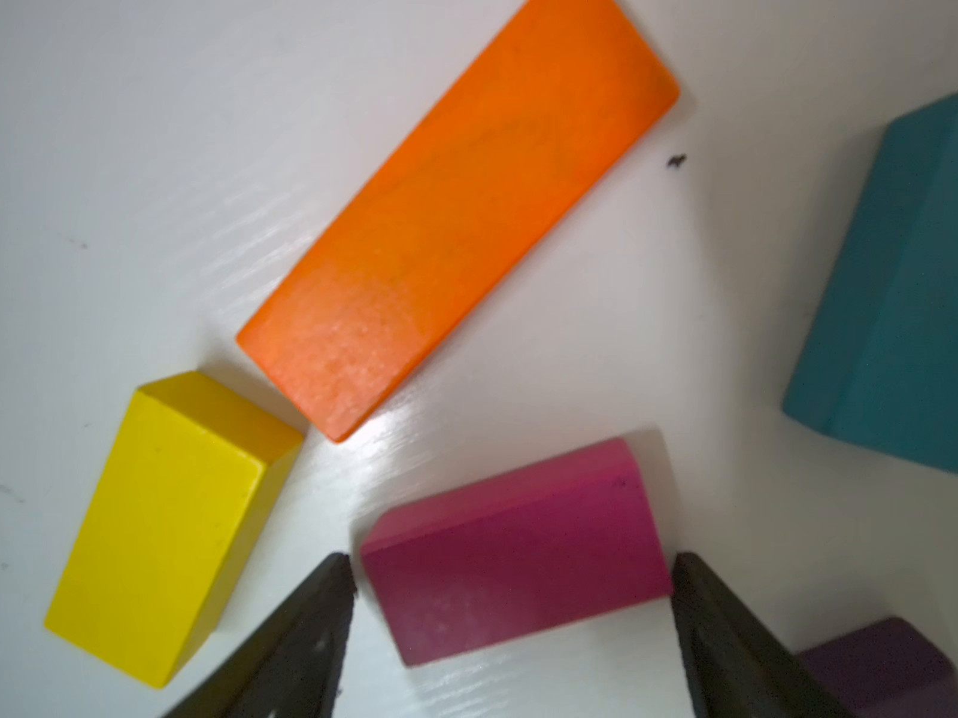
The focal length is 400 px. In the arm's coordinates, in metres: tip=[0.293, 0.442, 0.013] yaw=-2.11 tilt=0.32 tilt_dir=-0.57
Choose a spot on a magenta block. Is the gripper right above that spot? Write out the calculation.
Magenta block: at (531, 549)
Where the gripper would land: (505, 585)
Error right in the image ≈ 0.006 m
Error up in the image ≈ 0.016 m
Image right, in the arm's axes = (cos(yaw), sin(yaw)) = (cos(-2.11), sin(-2.11)) = (-0.513, -0.858)
Image up, in the arm's axes = (-sin(yaw), cos(yaw)) = (0.858, -0.513)
Move = error right · image right + error up · image up = 0.006 · (-0.513, -0.858) + 0.016 · (0.858, -0.513) = (0.011, -0.013) m
Goal = tip + move = (0.293, 0.442) + (0.011, -0.013) = (0.304, 0.429) m
Distance to move = √(0.011² + (-0.013)²) = 0.017 m
Lined up (within 0.02 m)? 0.017 < 0.02, so yes
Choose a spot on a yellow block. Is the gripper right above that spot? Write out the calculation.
Yellow block: at (205, 455)
Where the gripper would land: (505, 585)
Error right in the image ≈ -0.060 m
Error up in the image ≈ 0.034 m
Image right, in the arm's axes = (cos(yaw), sin(yaw)) = (cos(-2.11), sin(-2.11)) = (-0.513, -0.858)
Image up, in the arm's axes = (-sin(yaw), cos(yaw)) = (0.858, -0.513)
Move = error right · image right + error up · image up = -0.060 · (-0.513, -0.858) + 0.034 · (0.858, -0.513) = (0.060, 0.034) m
Goal = tip + move = (0.293, 0.442) + (0.060, 0.034) = (0.353, 0.476) m
Distance to move = √(0.060² + 0.034²) = 0.069 m
Lined up (within 0.02 m)? 0.069 ≥ 0.02, so no
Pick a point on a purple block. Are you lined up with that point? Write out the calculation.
Purple block: at (883, 669)
Where the gripper would land: (505, 585)
Error right in the image ≈ 0.082 m
Error up in the image ≈ -0.011 m
Image right, in the arm's axes = (cos(yaw), sin(yaw)) = (cos(-2.11), sin(-2.11)) = (-0.513, -0.858)
Image up, in the arm's axes = (-sin(yaw), cos(yaw)) = (0.858, -0.513)
Move = error right · image right + error up · image up = 0.082 · (-0.513, -0.858) + (-0.011) · (0.858, -0.513) = (-0.052, -0.065) m
Goal = tip + move = (0.293, 0.442) + (-0.052, -0.065) = (0.241, 0.377) m
Distance to move = √((-0.052)² + (-0.065)²) = 0.083 m
Lined up (within 0.02 m)? 0.083 ≥ 0.02, so no
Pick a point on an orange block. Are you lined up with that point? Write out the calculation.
Orange block: at (568, 85)
Where the gripper would land: (505, 585)
Error right in the image ≈ 0.011 m
Error up in the image ≈ 0.098 m
Image right, in the arm's axes = (cos(yaw), sin(yaw)) = (cos(-2.11), sin(-2.11)) = (-0.513, -0.858)
Image up, in the arm's axes = (-sin(yaw), cos(yaw)) = (0.858, -0.513)
Move = error right · image right + error up · image up = 0.011 · (-0.513, -0.858) + 0.098 · (0.858, -0.513) = (0.078, -0.060) m
Goal = tip + move = (0.293, 0.442) + (0.078, -0.060) = (0.371, 0.382) m
Distance to move = √(0.078² + (-0.060)²) = 0.098 m
Lined up (within 0.02 m)? 0.098 ≥ 0.02, so no
